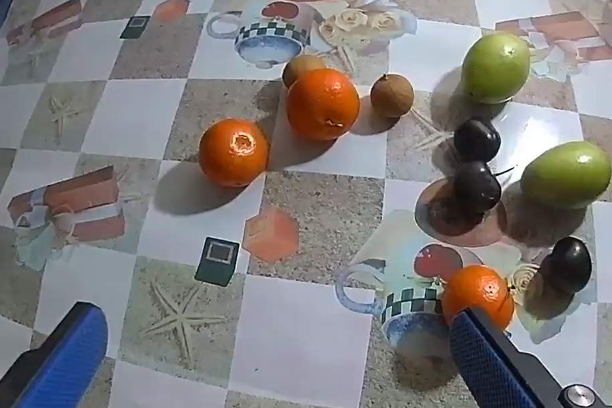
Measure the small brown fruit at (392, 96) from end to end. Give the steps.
Actual size ≈ 2.4 cm
Edge pixels: (376, 80), (407, 111)
Size in the image = √((407 - 376)² + (111 - 80)²) = 44 px
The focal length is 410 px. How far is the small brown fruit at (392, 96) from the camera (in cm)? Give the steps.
Depth = focal length × actual size / size in the image = 410 × 2.4 / 44 = 22.4 cm
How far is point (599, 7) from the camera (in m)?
0.244
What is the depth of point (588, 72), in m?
0.227
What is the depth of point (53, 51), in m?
0.314
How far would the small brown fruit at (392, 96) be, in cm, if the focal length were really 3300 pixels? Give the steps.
Depth = focal length × actual size / size in the image = 3300 × 2.4 / 44 = 180.0 cm
